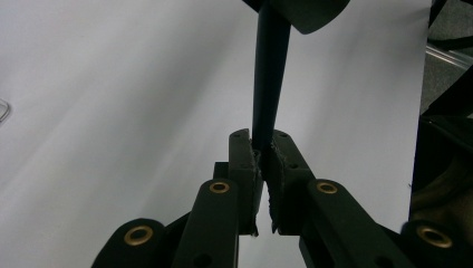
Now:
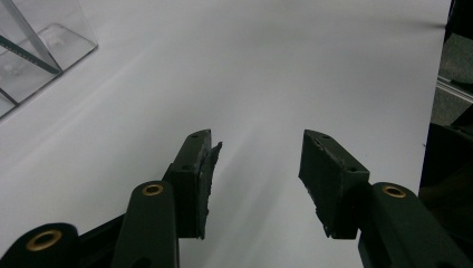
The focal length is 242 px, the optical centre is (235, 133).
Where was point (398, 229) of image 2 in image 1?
on the gripper
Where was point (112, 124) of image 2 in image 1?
[43, 222]
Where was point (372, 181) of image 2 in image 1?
hidden
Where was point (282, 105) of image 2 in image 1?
hidden
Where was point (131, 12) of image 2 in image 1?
[51, 47]
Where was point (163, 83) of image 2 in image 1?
[104, 150]
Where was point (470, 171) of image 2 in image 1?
[450, 176]
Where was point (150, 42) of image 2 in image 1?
[81, 91]
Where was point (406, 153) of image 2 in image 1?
[392, 199]
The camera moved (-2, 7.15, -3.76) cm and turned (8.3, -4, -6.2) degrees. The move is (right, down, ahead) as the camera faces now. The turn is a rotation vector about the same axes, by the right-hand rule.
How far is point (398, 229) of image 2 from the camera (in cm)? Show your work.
In image 1: it moves with the camera, so can't triangulate
Depth ≈ 5.4 cm
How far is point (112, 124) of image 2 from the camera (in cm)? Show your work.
In image 1: (43, 222)
Lens distortion: small
Without the rotation = (43, 222) rotated by (-8.3, 4, 6.2) degrees = (49, 237)
Parallax in y = 237 − 124 = 113 px
Pixels from centre = 237 − 133 = 104 px
Depth = (focal length × move down − pixels from centre × move ahead) ÷ parallax = (242 × 7.15 − 104 × (-3.76)) ÷ 113 = (1730.3 − (-391.04)) ÷ 113 = 2121.34 ÷ 113 = 18.8 cm
